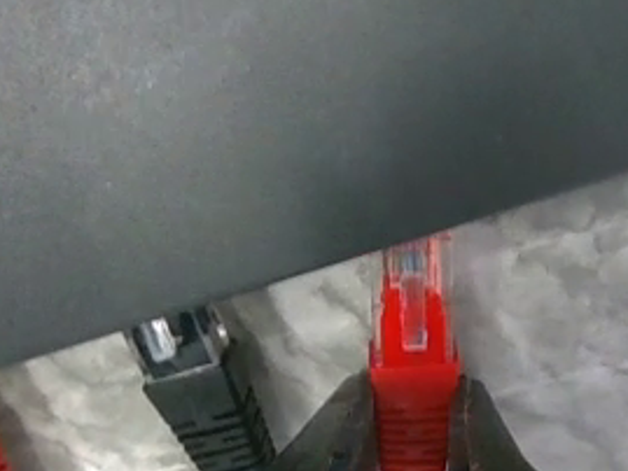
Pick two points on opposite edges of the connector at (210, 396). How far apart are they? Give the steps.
True size: about 1.4 cm
Opposite edges: (160, 414), (250, 382)
Size in pixels = sqrt((250 - 160)^2 + (414 - 382)^2) = 96 px
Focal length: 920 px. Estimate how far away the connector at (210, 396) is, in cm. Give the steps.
Depth = focal length * true size / size in pixels = 920 * 1.4 / 96 = 13.4 cm
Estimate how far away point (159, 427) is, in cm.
15.3
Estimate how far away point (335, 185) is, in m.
0.112
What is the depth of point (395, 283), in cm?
13.4
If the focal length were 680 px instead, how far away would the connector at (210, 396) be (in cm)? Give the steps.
Depth = focal length * true size / size in pixels = 680 * 1.4 / 96 = 9.9 cm
